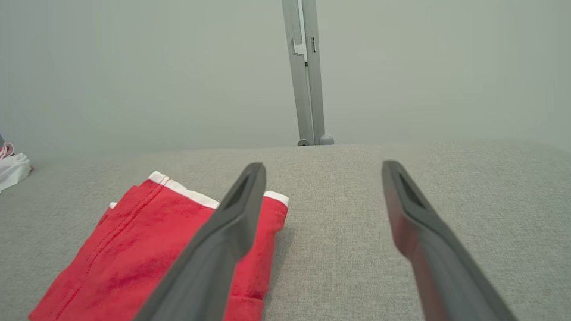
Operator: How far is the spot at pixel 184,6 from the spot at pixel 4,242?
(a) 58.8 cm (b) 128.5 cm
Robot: (a) 58.8 cm
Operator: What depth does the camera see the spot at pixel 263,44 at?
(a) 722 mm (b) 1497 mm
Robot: (a) 722 mm
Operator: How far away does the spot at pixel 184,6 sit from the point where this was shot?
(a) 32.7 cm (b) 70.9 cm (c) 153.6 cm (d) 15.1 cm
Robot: (b) 70.9 cm
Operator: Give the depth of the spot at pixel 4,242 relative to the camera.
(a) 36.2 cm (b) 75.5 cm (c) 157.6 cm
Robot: (a) 36.2 cm
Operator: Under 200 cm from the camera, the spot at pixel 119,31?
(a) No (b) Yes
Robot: (b) Yes
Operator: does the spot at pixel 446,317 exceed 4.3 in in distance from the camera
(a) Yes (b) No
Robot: (b) No
